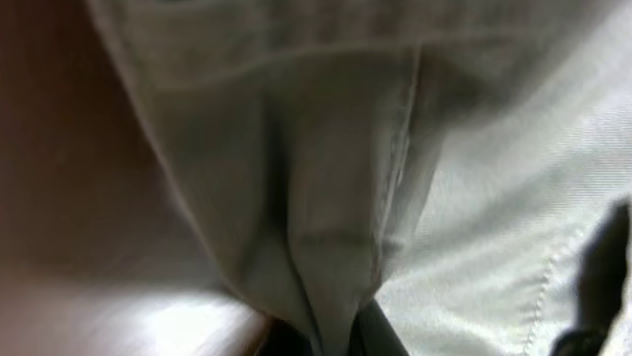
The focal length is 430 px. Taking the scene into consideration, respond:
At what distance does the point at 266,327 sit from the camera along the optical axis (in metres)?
0.099

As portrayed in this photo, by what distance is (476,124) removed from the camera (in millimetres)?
100

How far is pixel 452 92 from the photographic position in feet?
0.310

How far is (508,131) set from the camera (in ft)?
0.336

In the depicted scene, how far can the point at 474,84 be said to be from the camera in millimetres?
95

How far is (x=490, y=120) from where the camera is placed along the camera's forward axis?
10.0 cm

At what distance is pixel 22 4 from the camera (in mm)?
54

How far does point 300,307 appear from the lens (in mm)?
83

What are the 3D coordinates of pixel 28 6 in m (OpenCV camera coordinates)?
(-0.036, -0.022, 0.054)

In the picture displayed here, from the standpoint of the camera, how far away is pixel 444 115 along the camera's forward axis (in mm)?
96

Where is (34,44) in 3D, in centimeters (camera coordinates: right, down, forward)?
(-3.7, -1.7, 5.6)
